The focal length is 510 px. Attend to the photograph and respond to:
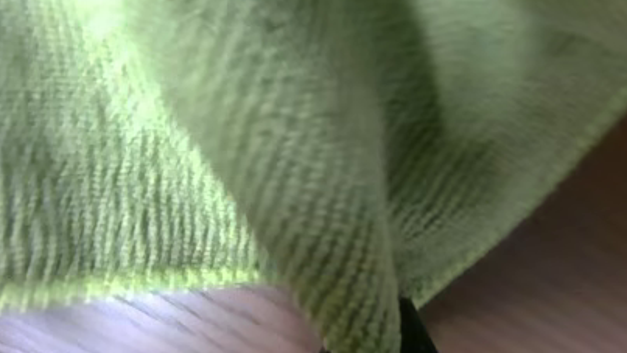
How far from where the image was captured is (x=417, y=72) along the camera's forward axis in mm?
89

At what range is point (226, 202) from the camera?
92 mm

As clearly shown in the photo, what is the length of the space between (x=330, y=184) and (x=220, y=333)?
0.133 ft

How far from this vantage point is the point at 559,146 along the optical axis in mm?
88

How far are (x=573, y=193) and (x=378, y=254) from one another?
4.0 cm

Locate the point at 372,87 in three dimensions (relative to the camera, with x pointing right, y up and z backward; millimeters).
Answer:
(11, 16, -88)

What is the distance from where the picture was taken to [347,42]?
8.4 cm

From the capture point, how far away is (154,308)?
0.331ft

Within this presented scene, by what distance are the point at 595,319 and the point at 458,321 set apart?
2.8 centimetres

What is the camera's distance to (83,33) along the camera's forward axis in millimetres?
87

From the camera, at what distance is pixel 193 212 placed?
0.09 meters

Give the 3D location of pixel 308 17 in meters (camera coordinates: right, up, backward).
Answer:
(-0.001, 0.026, -0.081)

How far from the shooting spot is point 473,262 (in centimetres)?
9.5

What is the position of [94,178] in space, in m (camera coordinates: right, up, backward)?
(-0.038, 0.000, -0.092)

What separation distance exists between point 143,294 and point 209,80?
0.04m

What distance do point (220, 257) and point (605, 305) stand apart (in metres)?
0.08

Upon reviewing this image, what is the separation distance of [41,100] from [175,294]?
4.2cm

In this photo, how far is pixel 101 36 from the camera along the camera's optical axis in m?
0.09
